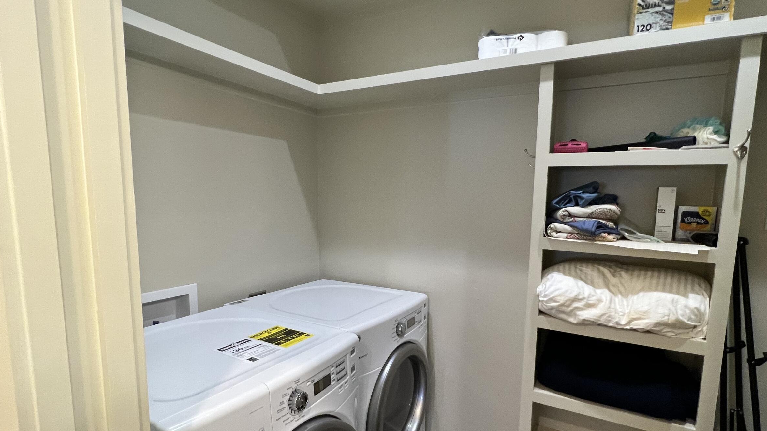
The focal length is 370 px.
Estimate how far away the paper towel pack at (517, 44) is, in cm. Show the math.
Edges: (477, 46), (566, 34)
Actual size ~ 36.3 cm
Apparent size = sqrt((566 - 477)**2 + (46 - 34)**2) = 90 px
Distance from the camera = focal length * actual size / apparent size = 370 * 36.3 / 90 = 149.2 cm
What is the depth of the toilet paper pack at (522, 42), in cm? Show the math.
Edges: (478, 47), (567, 36)
Actual size ~ 36.4 cm
Apparent size = sqrt((567 - 478)**2 + (47 - 36)**2) = 90 px
Distance from the camera = focal length * actual size / apparent size = 370 * 36.4 / 90 = 149.6 cm
